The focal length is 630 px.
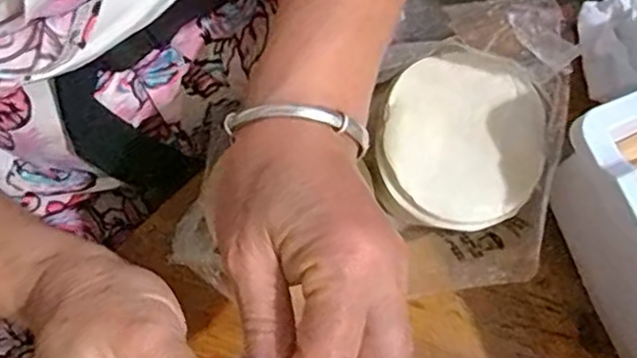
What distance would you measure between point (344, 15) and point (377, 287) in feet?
0.373

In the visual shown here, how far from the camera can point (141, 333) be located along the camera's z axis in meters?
0.234

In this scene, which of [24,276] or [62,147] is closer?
[24,276]

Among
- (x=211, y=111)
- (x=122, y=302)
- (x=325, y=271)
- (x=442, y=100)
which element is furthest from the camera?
(x=211, y=111)

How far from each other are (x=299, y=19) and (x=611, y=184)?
0.146m

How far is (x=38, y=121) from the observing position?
32.6 cm

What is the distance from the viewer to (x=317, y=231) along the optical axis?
218 mm

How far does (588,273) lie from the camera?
0.343 meters

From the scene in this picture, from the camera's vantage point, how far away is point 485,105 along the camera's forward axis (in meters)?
0.322

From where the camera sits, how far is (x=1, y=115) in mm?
327

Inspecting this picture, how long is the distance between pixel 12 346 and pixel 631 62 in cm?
40.5

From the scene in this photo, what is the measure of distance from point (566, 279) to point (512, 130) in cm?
10.0

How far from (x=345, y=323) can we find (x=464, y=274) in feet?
0.396

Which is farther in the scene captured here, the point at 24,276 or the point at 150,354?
the point at 24,276

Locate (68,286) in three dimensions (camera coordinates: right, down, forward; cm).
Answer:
(-9.9, 4.2, 24.8)

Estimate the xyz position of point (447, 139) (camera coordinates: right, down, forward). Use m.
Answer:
(0.063, -0.019, 0.316)

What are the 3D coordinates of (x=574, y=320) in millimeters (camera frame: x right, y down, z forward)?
(143, 79, 358)

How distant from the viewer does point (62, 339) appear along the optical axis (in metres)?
0.231

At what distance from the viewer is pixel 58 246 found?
26.7 cm

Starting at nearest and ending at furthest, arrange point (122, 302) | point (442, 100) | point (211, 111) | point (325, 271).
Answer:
point (325, 271)
point (122, 302)
point (442, 100)
point (211, 111)

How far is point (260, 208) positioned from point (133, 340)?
6.8 centimetres

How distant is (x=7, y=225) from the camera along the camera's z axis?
276 millimetres

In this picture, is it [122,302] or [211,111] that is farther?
[211,111]
